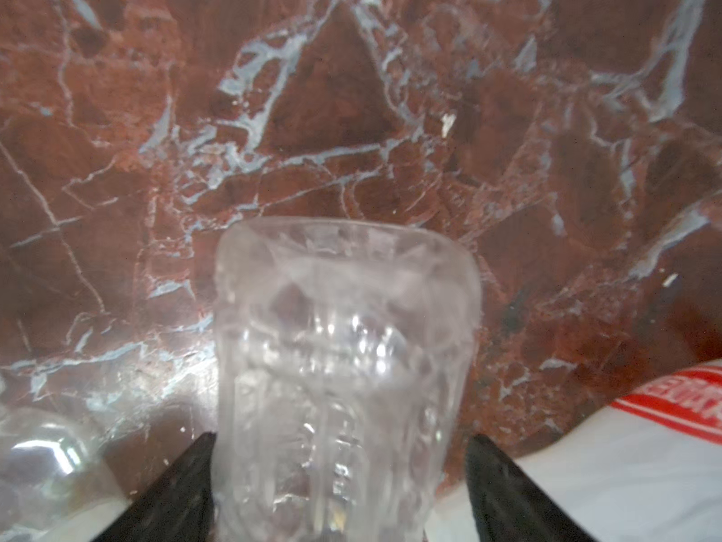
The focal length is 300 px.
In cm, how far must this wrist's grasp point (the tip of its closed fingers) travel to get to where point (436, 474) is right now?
6.6

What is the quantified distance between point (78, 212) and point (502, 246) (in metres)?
0.150

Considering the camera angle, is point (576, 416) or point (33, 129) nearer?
point (33, 129)

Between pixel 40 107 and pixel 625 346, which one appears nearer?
pixel 40 107

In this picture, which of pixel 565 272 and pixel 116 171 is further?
pixel 565 272

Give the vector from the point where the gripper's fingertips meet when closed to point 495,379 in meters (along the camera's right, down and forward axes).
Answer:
(0.061, -0.010, 0.034)

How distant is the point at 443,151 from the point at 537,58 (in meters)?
0.037

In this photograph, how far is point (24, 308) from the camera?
0.105 m

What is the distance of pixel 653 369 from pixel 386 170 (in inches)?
5.27

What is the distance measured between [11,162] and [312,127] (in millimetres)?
101

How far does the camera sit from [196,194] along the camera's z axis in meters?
0.101

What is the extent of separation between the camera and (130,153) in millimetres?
96

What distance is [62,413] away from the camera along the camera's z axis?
118 mm

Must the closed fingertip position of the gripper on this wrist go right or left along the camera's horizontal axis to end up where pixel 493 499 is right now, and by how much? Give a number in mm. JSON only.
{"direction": "right", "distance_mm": 40}

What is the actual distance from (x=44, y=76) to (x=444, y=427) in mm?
183

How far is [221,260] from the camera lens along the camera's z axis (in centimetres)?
10.7

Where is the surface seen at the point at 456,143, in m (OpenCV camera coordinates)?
(0.031, -0.039, 0.104)

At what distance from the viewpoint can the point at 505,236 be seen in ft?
0.372

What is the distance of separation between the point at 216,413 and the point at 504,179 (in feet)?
0.455

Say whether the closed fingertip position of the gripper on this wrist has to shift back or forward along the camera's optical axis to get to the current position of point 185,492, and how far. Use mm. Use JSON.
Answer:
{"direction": "back", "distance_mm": 25}

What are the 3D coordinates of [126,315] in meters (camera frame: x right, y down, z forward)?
(-0.089, 0.016, 0.109)

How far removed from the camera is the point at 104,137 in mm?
94

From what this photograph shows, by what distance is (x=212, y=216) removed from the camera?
0.103 m

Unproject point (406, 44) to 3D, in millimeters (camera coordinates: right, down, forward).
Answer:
(14, -65, 95)

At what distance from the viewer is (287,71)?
9.4 centimetres
